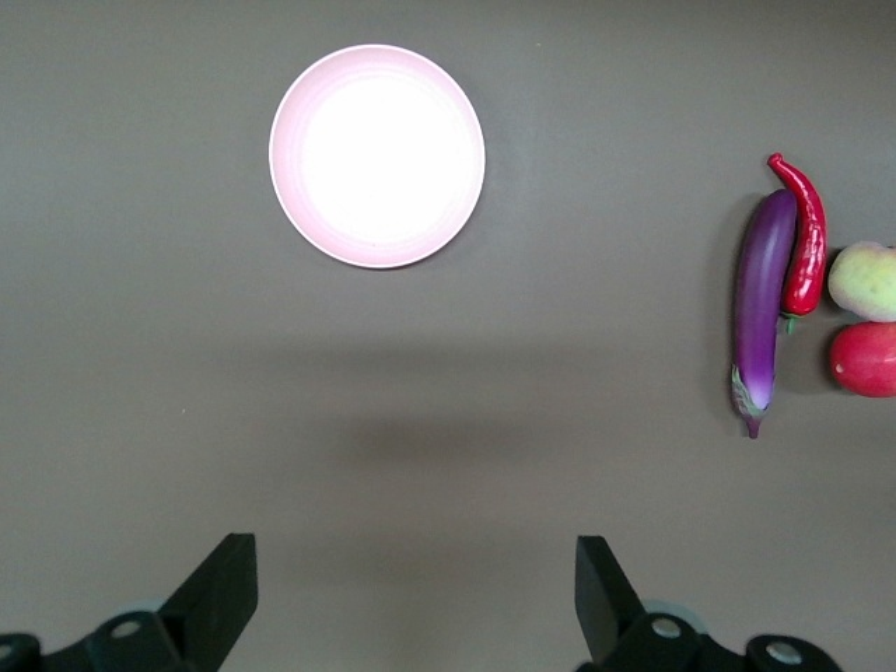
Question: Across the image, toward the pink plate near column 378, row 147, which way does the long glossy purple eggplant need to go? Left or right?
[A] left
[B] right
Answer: A

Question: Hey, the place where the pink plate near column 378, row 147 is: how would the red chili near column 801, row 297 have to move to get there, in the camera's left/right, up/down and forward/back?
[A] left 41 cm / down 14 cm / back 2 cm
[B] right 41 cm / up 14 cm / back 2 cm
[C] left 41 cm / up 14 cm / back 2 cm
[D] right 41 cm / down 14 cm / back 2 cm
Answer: C

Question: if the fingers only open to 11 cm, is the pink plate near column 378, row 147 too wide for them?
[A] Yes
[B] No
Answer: A

